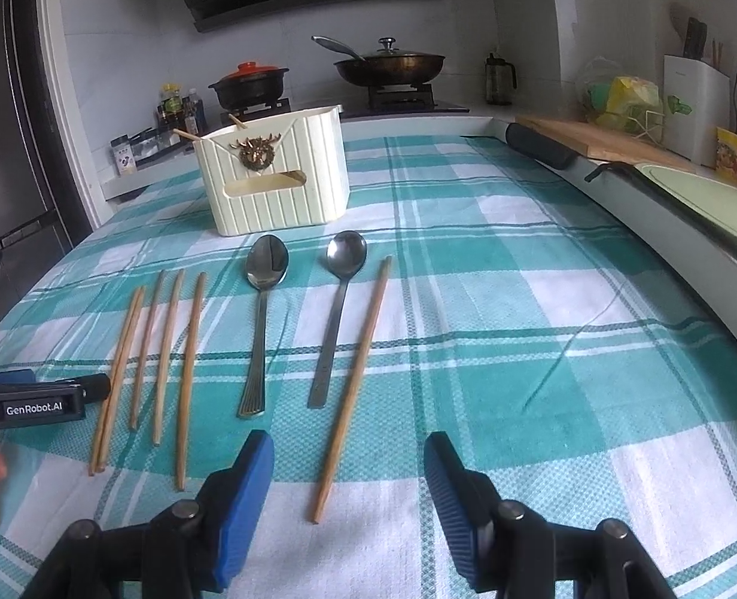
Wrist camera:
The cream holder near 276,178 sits 38.4 cm from the camera.
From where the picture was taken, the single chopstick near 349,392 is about 20.0 cm away.
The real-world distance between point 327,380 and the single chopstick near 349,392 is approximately 1.9 cm.
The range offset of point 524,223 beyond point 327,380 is 15.9 cm.
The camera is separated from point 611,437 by 15.3 cm.
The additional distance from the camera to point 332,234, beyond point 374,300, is 10.9 cm.
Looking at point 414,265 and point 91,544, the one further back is point 414,265.
